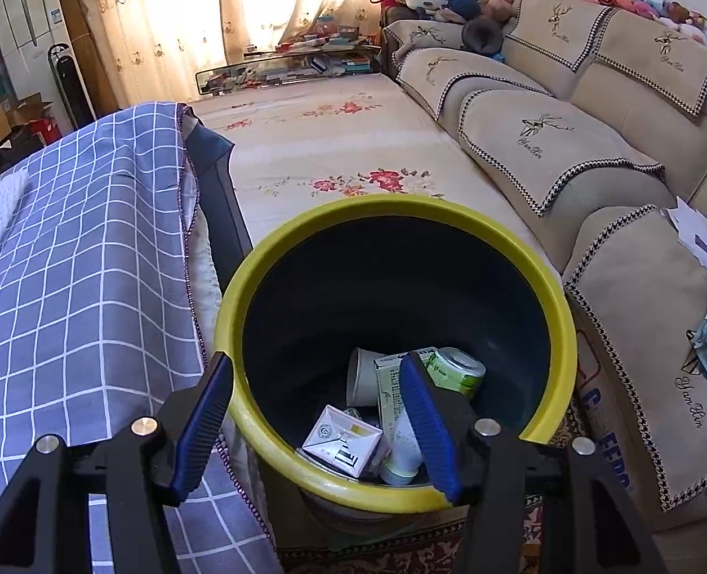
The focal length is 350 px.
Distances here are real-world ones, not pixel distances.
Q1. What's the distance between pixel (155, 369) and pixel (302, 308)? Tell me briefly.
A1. 145 mm or so.

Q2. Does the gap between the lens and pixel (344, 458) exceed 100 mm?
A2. Yes

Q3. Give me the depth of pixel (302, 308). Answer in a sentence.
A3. It's about 289 mm away.

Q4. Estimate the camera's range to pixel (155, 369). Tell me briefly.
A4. 161 mm or so.

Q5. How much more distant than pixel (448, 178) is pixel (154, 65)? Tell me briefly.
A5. Approximately 747 mm.

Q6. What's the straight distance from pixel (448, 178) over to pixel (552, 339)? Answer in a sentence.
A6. It comes to 1044 mm.

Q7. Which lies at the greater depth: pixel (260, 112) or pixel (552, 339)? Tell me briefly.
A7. Probably pixel (260, 112).

